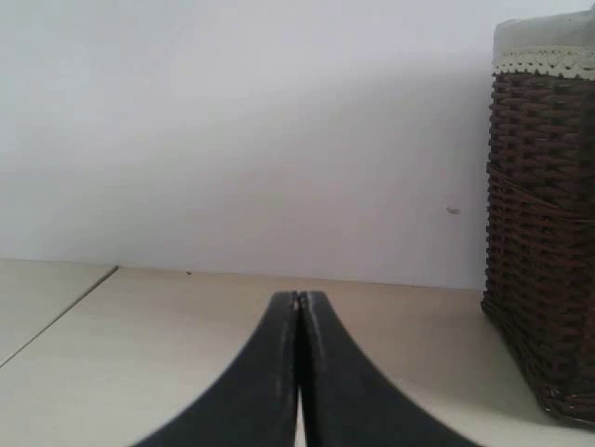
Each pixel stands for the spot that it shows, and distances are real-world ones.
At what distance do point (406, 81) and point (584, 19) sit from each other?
0.252m

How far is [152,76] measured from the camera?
2.062 ft

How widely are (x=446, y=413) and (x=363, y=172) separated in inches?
12.26

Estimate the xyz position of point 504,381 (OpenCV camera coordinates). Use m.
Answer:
(0.214, 0.183, 0.475)

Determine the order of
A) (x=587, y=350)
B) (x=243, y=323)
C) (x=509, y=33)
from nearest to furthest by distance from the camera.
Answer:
(x=587, y=350)
(x=509, y=33)
(x=243, y=323)

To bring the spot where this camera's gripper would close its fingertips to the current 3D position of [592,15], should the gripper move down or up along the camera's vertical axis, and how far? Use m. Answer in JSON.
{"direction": "up", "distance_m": 0.168}

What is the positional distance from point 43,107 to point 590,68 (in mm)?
668

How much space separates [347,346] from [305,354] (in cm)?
1.0

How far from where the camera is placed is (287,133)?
62.6 centimetres

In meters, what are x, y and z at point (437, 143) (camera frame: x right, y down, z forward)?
(0.185, -0.077, 0.601)

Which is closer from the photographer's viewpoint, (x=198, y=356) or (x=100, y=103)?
(x=198, y=356)

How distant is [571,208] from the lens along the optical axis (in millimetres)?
374

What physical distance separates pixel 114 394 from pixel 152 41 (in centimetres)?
43.3

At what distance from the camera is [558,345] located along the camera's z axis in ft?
1.340

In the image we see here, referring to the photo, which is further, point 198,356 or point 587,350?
point 198,356

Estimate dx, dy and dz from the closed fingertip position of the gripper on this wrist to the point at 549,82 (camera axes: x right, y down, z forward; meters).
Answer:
(0.212, -0.133, 0.268)

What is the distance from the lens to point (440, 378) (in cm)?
48.2

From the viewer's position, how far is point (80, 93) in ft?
2.138

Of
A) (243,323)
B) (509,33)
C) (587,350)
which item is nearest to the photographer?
(587,350)

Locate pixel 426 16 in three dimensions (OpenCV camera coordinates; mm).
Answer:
(157, -224, 555)

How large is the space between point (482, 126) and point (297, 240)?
29.5cm

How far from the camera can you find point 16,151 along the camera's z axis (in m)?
0.696

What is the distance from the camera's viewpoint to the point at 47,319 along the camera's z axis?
1.934ft

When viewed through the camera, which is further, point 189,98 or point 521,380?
point 189,98

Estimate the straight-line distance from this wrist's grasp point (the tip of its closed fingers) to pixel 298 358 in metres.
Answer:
0.022

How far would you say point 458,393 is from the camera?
460 mm

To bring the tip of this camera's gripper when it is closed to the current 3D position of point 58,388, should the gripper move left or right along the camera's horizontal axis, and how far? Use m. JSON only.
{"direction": "left", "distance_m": 0.241}
